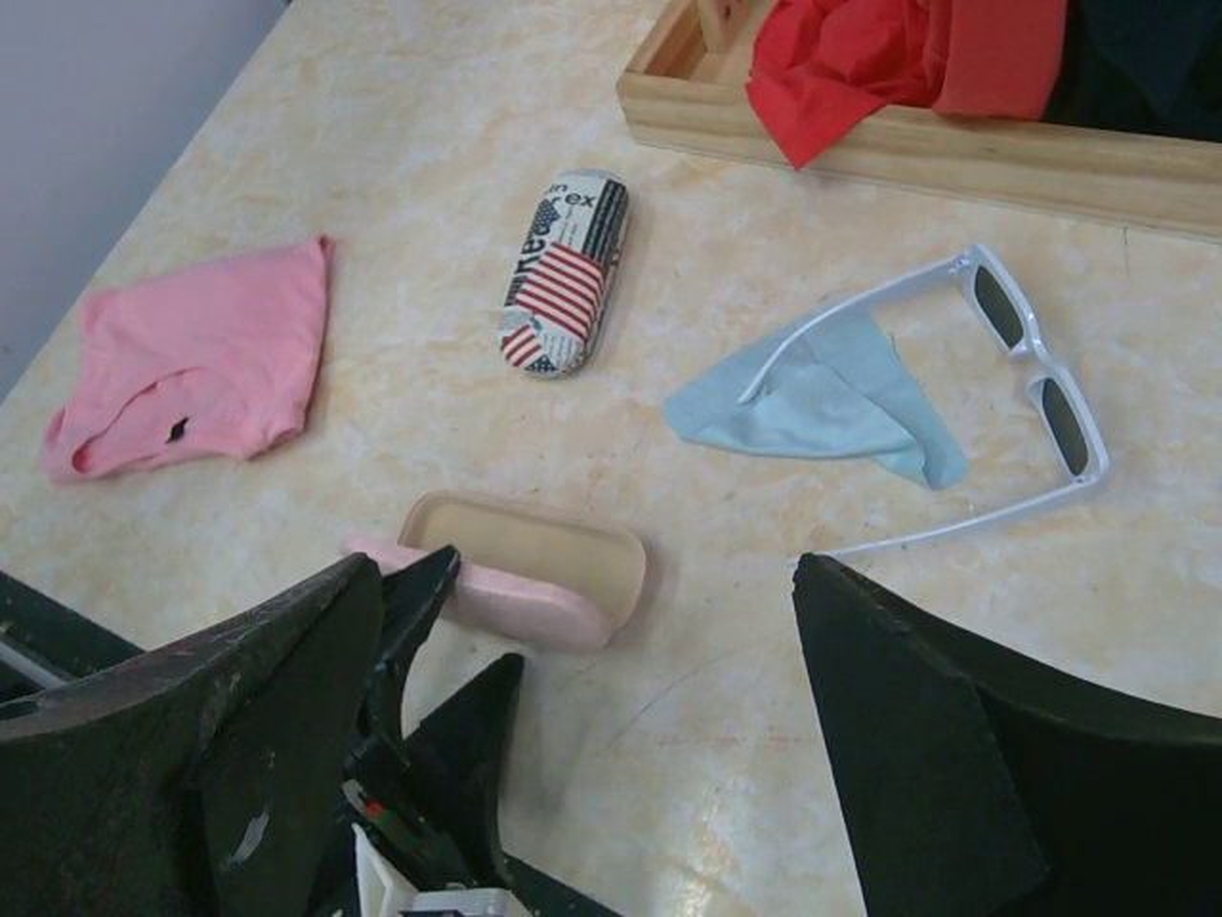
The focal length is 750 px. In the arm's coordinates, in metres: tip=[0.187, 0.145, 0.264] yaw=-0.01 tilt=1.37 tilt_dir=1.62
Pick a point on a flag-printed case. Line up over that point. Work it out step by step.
Flag-printed case: at (566, 266)
Where the gripper would land: (750, 739)
Error right in the image ≈ -0.088 m
Error up in the image ≈ 0.290 m
Image right, in the arm's axes = (cos(yaw), sin(yaw)) = (cos(-0.01), sin(-0.01)) = (1.000, -0.010)
Image up, in the arm's axes = (-sin(yaw), cos(yaw)) = (0.010, 1.000)
Move = error right · image right + error up · image up = -0.088 · (1.000, -0.010) + 0.290 · (0.010, 1.000) = (-0.085, 0.291) m
Target = tip + move = (0.187, 0.145) + (-0.085, 0.291) = (0.102, 0.436) m
Length of the move = √((-0.085)² + 0.291²) = 0.303 m
Lined up already (within 0.02 m)? 0.303 ≥ 0.02, so no
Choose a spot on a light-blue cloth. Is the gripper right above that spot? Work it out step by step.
Light-blue cloth: at (837, 396)
Where the gripper would land: (750, 739)
Error right in the image ≈ 0.066 m
Error up in the image ≈ 0.182 m
Image right, in the arm's axes = (cos(yaw), sin(yaw)) = (cos(-0.01), sin(-0.01)) = (1.000, -0.010)
Image up, in the arm's axes = (-sin(yaw), cos(yaw)) = (0.010, 1.000)
Move = error right · image right + error up · image up = 0.066 · (1.000, -0.010) + 0.182 · (0.010, 1.000) = (0.068, 0.181) m
Target = tip + move = (0.187, 0.145) + (0.068, 0.181) = (0.255, 0.326) m
Length of the move = √(0.068² + 0.181²) = 0.193 m
Lined up (within 0.02 m)? 0.193 ≥ 0.02, so no
